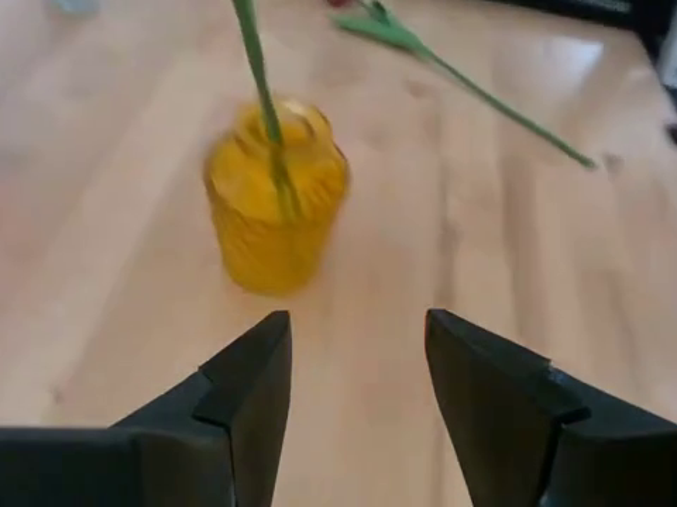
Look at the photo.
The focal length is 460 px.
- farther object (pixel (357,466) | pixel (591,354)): pixel (591,354)
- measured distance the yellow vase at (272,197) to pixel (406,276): 121 mm
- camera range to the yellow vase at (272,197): 202 mm
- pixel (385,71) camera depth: 430 mm
